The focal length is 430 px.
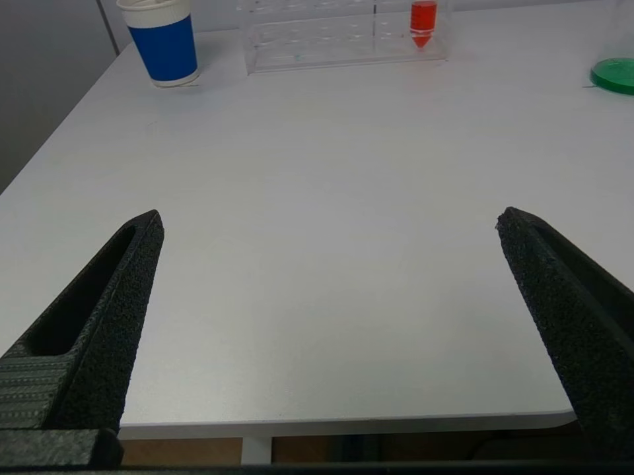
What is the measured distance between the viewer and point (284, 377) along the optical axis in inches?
9.20

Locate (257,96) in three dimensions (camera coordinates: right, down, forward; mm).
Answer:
(-68, -159, 476)

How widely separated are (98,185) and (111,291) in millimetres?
332

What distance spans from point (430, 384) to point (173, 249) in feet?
0.652

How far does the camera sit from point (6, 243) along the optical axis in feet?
1.075

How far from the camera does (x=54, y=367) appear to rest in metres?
0.070

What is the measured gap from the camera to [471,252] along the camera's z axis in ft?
0.952

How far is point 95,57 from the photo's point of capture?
0.736 meters

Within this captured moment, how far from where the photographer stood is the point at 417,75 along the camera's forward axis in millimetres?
485

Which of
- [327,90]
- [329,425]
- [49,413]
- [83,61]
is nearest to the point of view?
[49,413]

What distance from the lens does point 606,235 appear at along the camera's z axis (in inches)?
11.49

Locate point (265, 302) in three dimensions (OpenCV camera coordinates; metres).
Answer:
(-0.033, 0.041, 0.271)

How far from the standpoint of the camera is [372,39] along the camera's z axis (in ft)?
1.655

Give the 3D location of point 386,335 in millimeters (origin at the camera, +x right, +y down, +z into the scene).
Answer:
(40, 57, 249)

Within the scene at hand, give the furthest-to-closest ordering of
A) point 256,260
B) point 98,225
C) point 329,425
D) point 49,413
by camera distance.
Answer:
point 98,225 > point 256,260 > point 329,425 > point 49,413

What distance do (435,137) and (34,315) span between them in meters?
0.350

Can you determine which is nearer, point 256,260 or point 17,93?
point 256,260

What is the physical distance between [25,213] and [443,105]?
40.1cm

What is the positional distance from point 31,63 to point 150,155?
1.787 feet

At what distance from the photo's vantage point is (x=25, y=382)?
67mm

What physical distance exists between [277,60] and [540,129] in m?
0.308

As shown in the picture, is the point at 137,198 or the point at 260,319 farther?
the point at 137,198

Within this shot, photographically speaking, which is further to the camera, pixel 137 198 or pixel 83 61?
pixel 83 61
